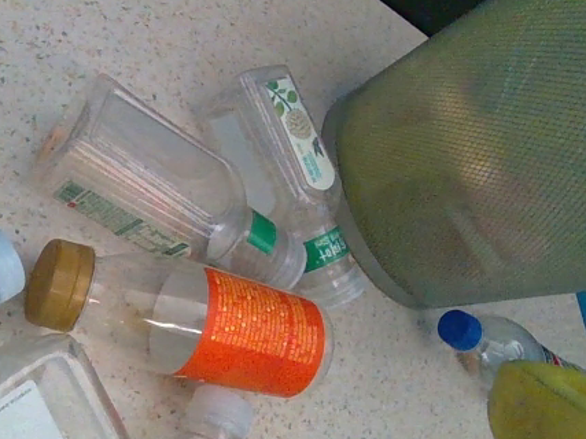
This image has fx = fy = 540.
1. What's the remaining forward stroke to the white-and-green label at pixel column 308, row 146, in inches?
The white-and-green label at pixel column 308, row 146: 9.9 in.
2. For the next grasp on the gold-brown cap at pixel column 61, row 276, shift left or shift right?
That's left.
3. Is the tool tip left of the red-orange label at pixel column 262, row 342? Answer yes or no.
Yes.
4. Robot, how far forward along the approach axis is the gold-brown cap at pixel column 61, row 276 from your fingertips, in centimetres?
11.9 cm.
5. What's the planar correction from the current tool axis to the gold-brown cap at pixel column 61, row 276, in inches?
In the end effector's frame, pointing the fingers straight at the gold-brown cap at pixel column 61, row 276 calls for a shift of 2.8 in to the left and 2.5 in down.
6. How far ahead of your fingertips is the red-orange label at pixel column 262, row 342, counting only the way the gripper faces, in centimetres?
13.4 cm.
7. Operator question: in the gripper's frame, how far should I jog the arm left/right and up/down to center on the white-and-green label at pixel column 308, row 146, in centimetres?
You'd move 5.1 cm to the right and 5.7 cm down.
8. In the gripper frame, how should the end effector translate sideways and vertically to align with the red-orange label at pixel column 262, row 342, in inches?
The alignment correction needed for the red-orange label at pixel column 262, row 342 in the tool frame is 0.7 in to the right and 4.5 in down.
